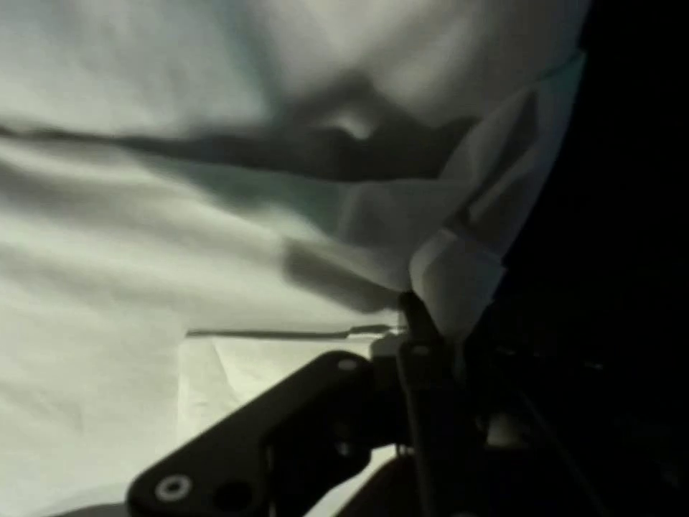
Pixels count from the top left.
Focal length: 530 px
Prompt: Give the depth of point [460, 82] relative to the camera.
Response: Close to 136 millimetres.

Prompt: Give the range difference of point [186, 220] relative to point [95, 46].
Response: Point [186, 220] sits 27 millimetres further back.

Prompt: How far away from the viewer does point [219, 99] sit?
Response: Depth: 133 millimetres.

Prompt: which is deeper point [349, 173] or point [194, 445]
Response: I'd go with point [349, 173].

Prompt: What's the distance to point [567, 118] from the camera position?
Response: Roughly 141 millimetres from the viewpoint.

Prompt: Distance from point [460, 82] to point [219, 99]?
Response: About 62 millimetres apart.

